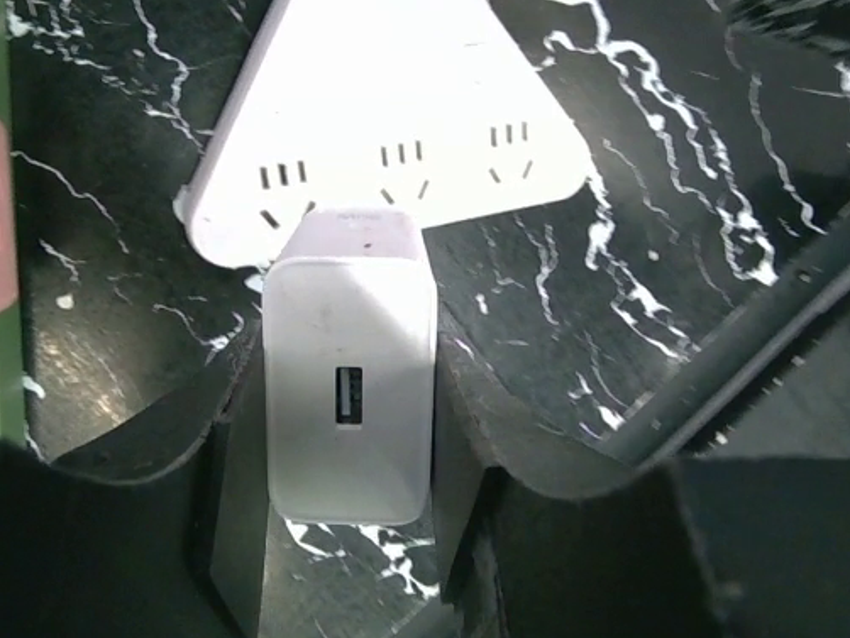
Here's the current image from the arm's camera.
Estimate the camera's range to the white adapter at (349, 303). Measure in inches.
5 in or so.

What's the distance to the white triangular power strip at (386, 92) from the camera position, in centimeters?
Looks like 22 cm.

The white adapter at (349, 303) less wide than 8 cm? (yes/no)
Yes

